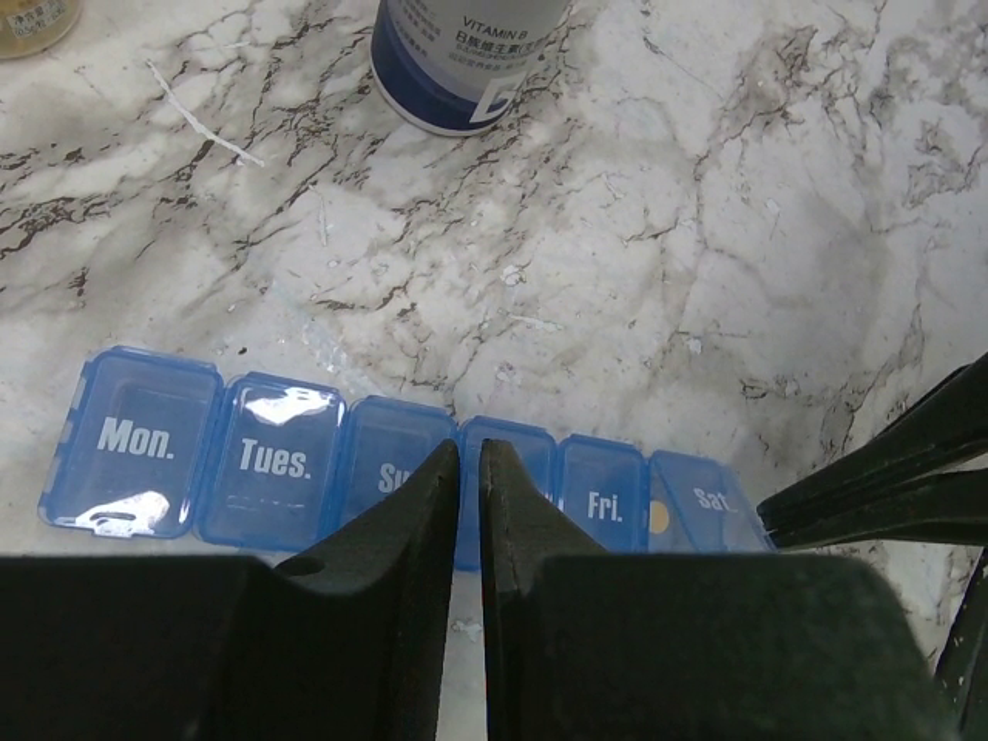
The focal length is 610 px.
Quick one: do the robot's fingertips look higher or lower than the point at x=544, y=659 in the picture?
higher
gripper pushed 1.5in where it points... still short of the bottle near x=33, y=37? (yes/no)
yes
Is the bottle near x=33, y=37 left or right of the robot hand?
left
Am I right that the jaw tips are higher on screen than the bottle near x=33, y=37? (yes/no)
no
